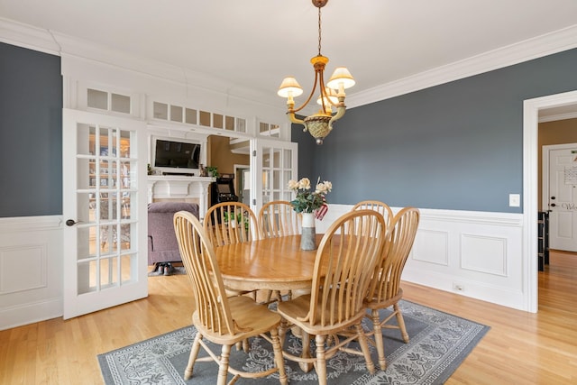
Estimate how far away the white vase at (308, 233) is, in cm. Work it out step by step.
Edges: (308, 212), (308, 250)
Real size ≈ 29.0 cm
Size in pixels = 250 − 212 = 38 px
Focal length ≈ 290 px
Depth = focal length × real size / size in pixels = 290 × 29.0 / 38 = 221.3 cm
